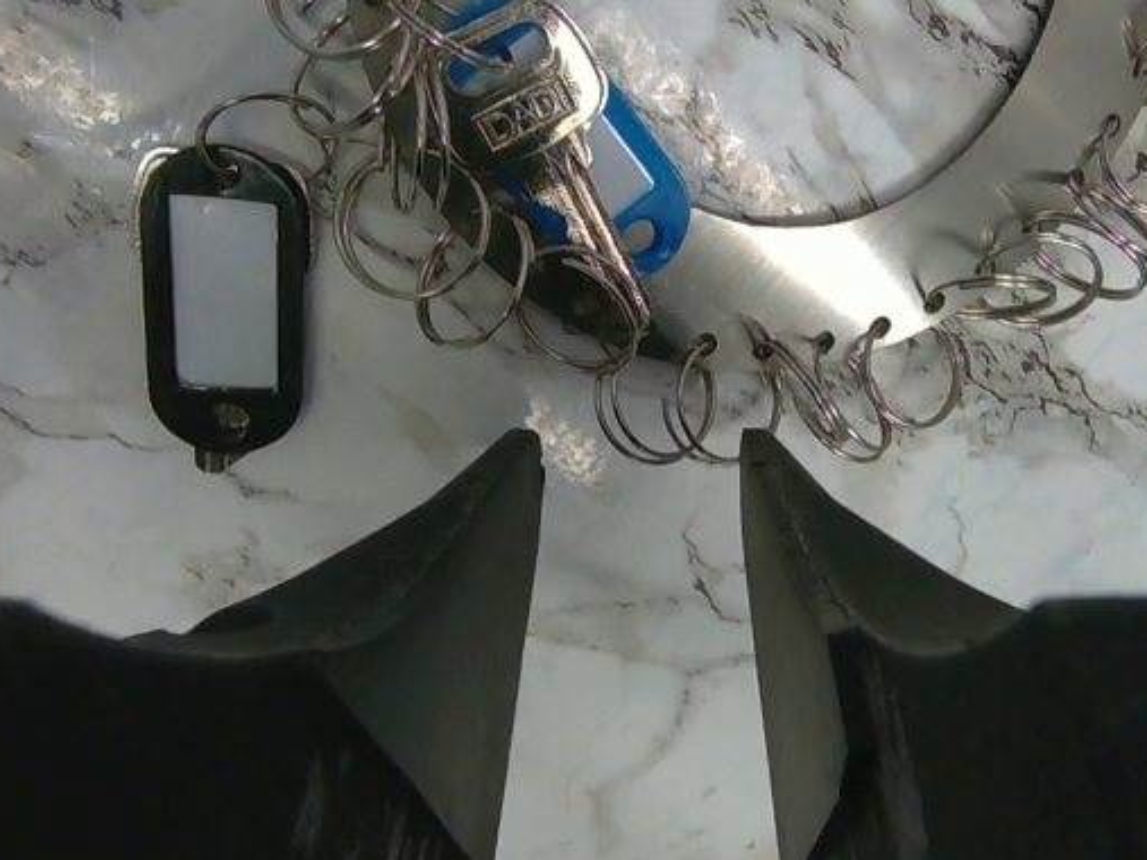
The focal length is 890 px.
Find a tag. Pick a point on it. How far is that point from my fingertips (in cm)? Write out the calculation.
Where the fingertips would meet: at (637, 448), depth ≈ 14.9 cm
Tag: at (222, 225), depth ≈ 12.8 cm
Forward = object depth - fingertip depth = 12.8 - 14.9 = -2.1 cm
Right of the fingertips ≈ -5.9 cm
Down from the fingertips ≈ -3.5 cm
Total distance = √(forward² + right² + down²) = √((-2.1)² + (-5.9)² + (-3.5)²) = 7.2 cm
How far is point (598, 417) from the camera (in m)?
0.159
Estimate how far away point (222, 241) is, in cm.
12.9
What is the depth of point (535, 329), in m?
0.149
